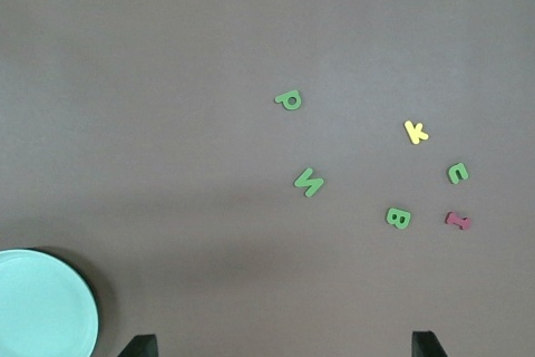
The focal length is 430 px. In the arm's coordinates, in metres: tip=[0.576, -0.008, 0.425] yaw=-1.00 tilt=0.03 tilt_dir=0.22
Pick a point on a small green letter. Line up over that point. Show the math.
Small green letter: pixel (291, 99)
Spot straight below the gripper: (300, 199)
Error right in the image: about -0.010 m
Error up in the image: about 0.135 m
Image right, in the arm's axes = (cos(yaw), sin(yaw)) = (cos(-1.00), sin(-1.00)) = (0.540, -0.841)
Image up, in the arm's axes = (-sin(yaw), cos(yaw)) = (0.841, 0.540)
Move = error right * image right + error up * image up = -0.010 * (0.540, -0.841) + 0.135 * (0.841, 0.540) = (0.108, 0.081) m
New position = tip + move = (0.576, -0.008) + (0.108, 0.081) = (0.684, 0.073) m
Distance to move = sqrt(0.108^2 + 0.081^2) = 0.135 m
Lined up to begin with (within 0.02 m)? 0.135 >= 0.02, so no
